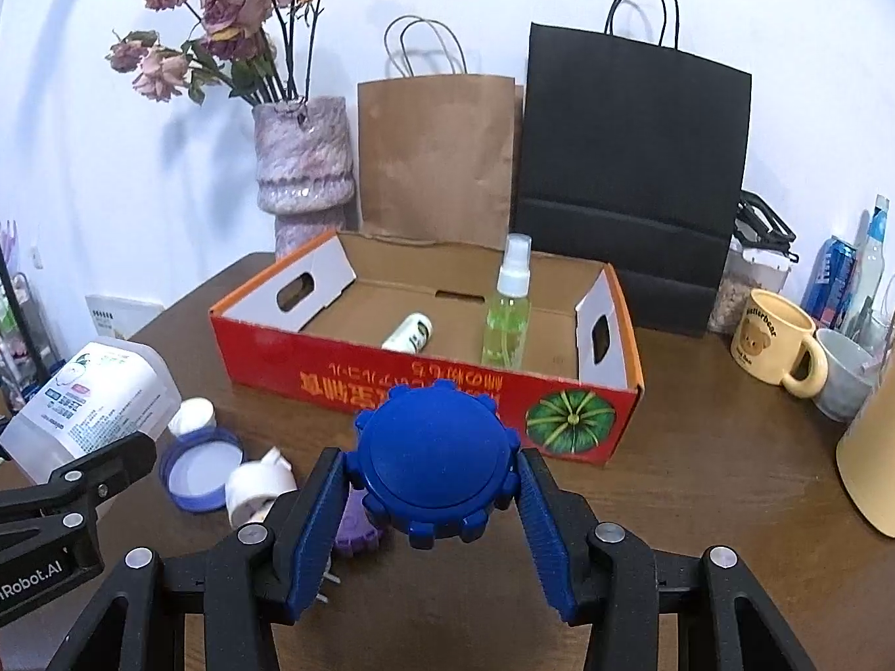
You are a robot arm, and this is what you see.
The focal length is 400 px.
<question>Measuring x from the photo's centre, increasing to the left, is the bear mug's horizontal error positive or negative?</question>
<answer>Negative</answer>
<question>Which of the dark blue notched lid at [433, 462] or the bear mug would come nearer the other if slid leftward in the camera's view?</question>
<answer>The bear mug</answer>
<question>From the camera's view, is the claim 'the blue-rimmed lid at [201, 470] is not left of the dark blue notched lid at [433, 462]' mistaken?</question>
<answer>Yes</answer>
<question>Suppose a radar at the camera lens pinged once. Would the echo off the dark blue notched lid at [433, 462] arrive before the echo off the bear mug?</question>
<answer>Yes</answer>
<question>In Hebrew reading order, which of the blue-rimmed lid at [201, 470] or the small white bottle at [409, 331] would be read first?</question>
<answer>The small white bottle</answer>
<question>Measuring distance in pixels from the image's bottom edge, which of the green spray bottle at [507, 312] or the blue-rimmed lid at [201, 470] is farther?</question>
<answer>The green spray bottle</answer>
